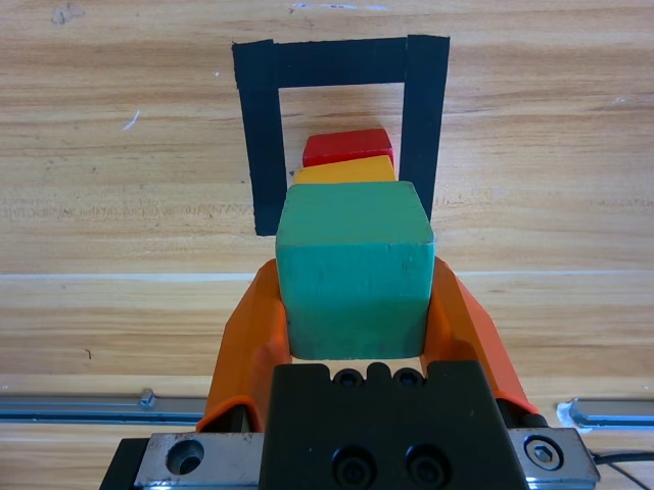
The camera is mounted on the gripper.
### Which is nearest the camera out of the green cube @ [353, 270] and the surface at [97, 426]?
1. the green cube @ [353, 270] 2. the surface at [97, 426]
1

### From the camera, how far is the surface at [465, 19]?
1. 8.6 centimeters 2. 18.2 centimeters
2

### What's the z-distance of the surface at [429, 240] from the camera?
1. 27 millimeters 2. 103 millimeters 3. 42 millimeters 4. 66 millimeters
2

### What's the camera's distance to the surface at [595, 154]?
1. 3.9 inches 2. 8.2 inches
2

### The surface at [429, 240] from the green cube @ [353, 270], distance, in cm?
2.1 centimeters.

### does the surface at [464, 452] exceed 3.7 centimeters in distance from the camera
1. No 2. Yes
2

